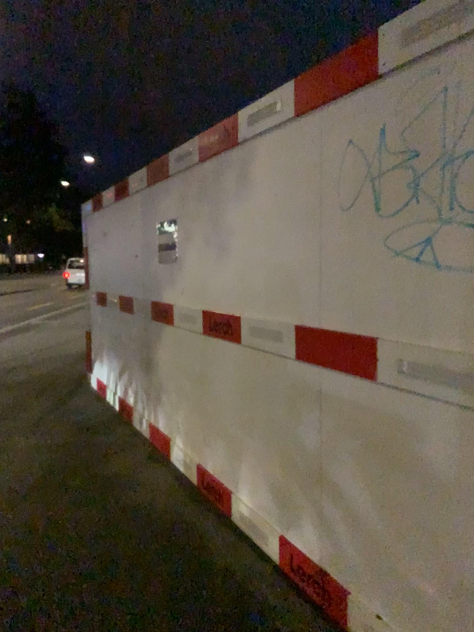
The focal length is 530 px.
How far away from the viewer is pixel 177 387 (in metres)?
3.70

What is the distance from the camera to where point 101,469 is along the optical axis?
3590 mm

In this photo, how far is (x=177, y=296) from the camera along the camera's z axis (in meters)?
3.58

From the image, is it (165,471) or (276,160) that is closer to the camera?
(276,160)

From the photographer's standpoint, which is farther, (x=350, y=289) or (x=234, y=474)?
(x=234, y=474)

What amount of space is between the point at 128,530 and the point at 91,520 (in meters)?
0.25

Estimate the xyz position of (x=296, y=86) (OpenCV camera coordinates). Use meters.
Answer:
(0.24, -0.90, 2.13)

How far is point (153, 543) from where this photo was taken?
2.63 meters

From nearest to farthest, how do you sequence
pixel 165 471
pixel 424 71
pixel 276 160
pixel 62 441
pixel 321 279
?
pixel 424 71
pixel 321 279
pixel 276 160
pixel 165 471
pixel 62 441

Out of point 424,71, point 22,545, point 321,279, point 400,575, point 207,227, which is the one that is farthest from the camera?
point 207,227

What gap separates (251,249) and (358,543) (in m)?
1.38

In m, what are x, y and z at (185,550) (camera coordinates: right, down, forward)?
(-0.25, 1.16, 2.56)

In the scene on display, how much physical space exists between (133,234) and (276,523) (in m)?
2.80

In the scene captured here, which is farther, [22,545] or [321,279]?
[22,545]

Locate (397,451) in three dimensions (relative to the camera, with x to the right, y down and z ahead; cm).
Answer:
(53, 47, 174)

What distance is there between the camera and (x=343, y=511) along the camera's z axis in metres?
2.02

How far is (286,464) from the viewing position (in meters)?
2.39

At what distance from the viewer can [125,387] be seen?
486cm

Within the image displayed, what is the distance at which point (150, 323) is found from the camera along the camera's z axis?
4.15m

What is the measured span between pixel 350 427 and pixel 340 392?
132 mm

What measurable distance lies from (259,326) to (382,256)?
917 mm

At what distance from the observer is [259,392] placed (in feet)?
8.55

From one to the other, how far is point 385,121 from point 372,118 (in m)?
0.07
